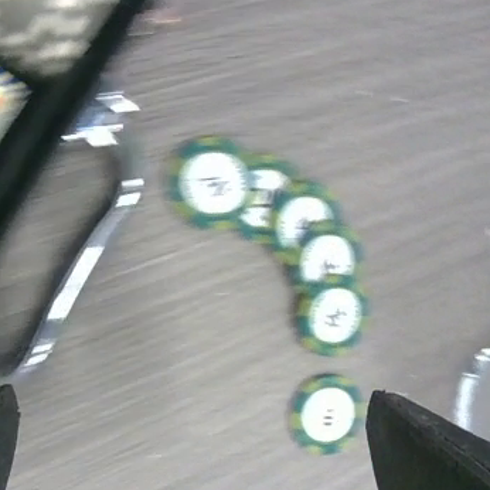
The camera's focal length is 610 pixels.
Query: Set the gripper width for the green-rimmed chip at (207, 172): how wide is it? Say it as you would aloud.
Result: Thirty-six millimetres
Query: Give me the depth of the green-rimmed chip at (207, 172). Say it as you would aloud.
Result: Two hundred sixty-four millimetres
